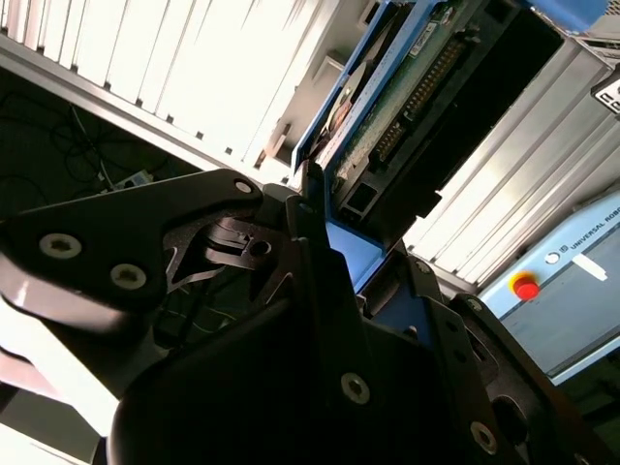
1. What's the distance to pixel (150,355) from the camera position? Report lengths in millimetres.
Its depth is about 70 millimetres.
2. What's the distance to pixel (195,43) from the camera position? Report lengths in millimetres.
Its depth is about 418 millimetres.
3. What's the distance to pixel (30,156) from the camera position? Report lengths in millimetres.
Its depth is about 1377 millimetres.
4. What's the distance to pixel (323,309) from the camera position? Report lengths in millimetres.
Its depth is about 80 millimetres.
